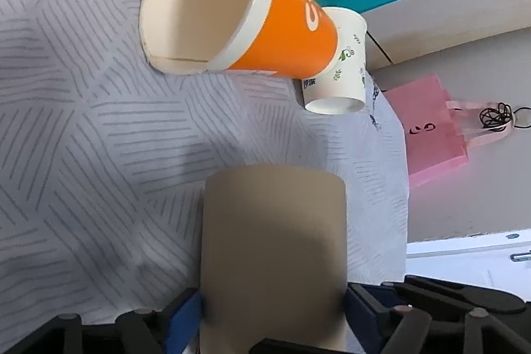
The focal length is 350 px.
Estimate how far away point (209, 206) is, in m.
0.159
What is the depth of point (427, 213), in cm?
90.4
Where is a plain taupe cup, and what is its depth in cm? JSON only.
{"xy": [275, 223], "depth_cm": 14.2}
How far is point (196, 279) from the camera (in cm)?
18.5
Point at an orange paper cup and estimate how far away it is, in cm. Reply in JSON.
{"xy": [220, 7], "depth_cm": 15.0}
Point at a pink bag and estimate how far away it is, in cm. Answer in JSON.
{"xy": [437, 145], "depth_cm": 86.2}
